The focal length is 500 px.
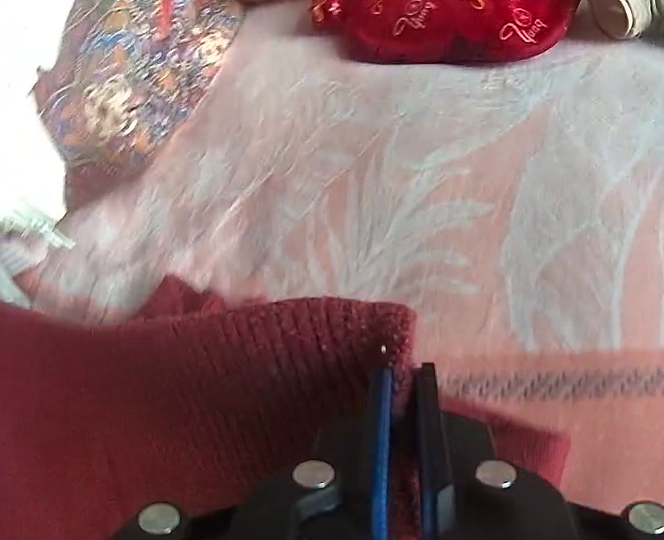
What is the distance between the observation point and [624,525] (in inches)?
2.28

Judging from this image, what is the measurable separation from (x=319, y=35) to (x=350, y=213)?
299mm

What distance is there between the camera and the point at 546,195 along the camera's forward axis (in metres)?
0.297

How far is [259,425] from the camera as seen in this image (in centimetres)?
14.6

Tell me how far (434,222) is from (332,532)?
0.279 metres

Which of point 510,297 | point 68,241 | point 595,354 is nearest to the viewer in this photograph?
point 595,354

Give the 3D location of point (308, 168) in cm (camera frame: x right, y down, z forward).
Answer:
(-2.2, -8.8, 42.2)

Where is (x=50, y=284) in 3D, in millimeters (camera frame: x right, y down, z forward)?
(-346, 18, 533)

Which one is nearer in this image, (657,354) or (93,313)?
(657,354)

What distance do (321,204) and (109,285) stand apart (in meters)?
0.236

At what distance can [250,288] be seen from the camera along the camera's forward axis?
379mm

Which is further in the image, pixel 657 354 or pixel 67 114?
pixel 67 114

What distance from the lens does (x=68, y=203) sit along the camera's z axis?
0.474 meters

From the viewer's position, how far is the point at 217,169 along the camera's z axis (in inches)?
19.07

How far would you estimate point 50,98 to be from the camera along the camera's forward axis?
1.435 ft

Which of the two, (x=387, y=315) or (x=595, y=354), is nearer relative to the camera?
(x=387, y=315)

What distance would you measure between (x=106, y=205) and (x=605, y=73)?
54.4 centimetres

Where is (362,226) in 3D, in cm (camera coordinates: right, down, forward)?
(2.2, -3.1, 35.8)

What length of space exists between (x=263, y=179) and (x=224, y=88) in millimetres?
214

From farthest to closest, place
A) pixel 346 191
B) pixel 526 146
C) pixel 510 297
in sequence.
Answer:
pixel 346 191
pixel 526 146
pixel 510 297

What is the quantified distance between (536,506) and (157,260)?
16.98 inches

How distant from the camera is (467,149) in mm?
350

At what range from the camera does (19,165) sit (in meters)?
0.409
